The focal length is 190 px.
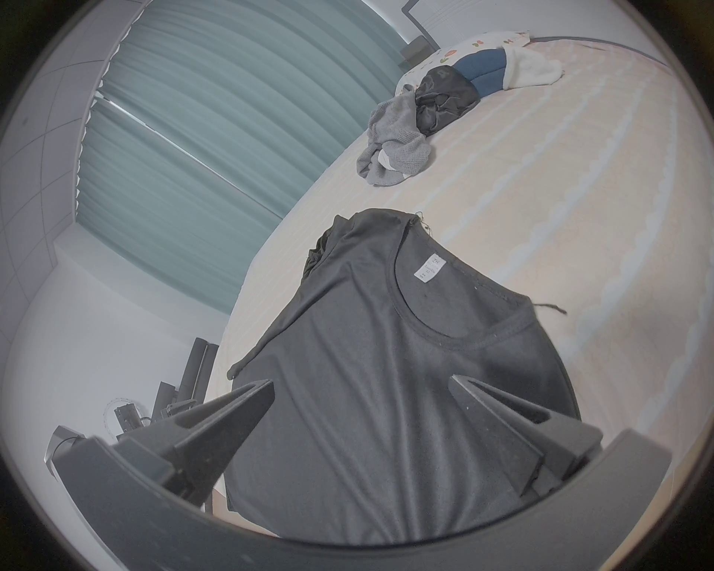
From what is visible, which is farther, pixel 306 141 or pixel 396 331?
pixel 306 141

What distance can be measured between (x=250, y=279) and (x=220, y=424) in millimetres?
1136

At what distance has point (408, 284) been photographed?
0.663ft

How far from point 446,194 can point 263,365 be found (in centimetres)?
44.1

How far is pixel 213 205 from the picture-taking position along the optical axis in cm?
137.1

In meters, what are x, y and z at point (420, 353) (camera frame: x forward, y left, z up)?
(0.156, -0.055, -0.058)

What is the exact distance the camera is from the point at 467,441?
95 mm

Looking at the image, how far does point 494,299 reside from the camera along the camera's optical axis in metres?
0.13

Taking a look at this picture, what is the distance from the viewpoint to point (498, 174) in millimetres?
176

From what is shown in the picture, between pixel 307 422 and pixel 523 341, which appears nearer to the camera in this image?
pixel 523 341

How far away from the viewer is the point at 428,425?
119 millimetres

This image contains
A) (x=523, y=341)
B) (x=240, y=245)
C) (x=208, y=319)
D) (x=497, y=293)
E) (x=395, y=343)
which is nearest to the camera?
(x=523, y=341)

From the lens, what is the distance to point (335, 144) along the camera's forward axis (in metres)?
1.24

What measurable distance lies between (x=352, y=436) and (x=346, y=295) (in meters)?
0.17

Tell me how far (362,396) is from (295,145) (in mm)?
1609

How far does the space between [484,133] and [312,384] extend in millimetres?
456

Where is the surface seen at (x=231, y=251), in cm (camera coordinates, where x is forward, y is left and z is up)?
(171.2, 125.5, 34.9)

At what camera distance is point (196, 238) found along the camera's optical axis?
153.3 cm

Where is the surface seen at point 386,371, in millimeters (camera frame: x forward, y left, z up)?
(166, -28, -78)

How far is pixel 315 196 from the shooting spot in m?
0.83

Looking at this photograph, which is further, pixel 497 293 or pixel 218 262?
pixel 218 262

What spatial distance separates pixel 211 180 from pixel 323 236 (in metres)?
1.57

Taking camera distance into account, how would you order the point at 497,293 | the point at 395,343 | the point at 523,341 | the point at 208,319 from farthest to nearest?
the point at 208,319 > the point at 395,343 > the point at 497,293 > the point at 523,341
